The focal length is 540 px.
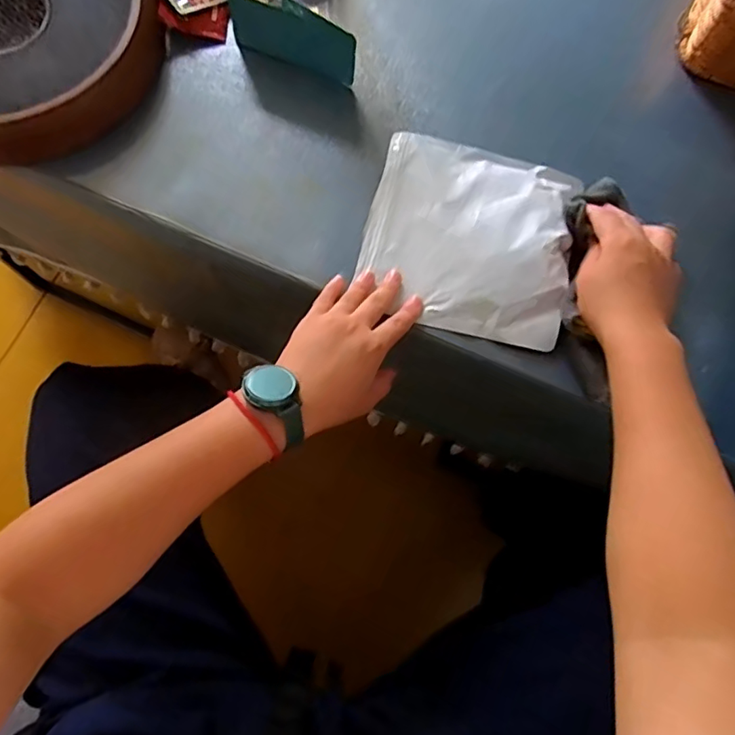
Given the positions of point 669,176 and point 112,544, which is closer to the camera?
point 112,544

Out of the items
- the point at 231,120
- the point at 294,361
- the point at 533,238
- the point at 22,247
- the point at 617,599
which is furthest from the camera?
the point at 22,247

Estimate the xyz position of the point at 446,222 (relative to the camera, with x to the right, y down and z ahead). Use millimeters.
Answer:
(69, -127, 479)

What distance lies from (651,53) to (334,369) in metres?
0.481

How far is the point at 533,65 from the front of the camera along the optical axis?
1.823ft

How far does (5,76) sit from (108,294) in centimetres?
35.9

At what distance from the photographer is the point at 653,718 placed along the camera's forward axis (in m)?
0.256

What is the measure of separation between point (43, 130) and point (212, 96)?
153 millimetres

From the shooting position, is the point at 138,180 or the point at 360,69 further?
the point at 360,69

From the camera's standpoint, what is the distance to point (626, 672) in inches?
11.13

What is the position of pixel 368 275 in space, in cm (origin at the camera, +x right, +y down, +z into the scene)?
(0.1, -7.9, 47.0)

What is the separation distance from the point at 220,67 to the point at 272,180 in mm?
141

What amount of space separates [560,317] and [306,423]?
233mm

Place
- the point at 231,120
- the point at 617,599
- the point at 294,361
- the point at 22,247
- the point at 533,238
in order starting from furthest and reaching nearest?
the point at 22,247 → the point at 231,120 → the point at 533,238 → the point at 294,361 → the point at 617,599

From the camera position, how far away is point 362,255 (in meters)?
0.478

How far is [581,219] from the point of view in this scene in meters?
0.468

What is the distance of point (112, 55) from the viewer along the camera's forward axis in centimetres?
48.1

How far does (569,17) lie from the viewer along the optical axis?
0.565m

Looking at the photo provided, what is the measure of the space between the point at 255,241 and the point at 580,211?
0.281 metres

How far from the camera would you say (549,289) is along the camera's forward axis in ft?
1.496

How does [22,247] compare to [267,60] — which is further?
[22,247]

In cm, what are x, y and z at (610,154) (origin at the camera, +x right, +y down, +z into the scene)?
(24.7, -21.6, 56.2)

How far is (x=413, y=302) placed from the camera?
0.464 meters
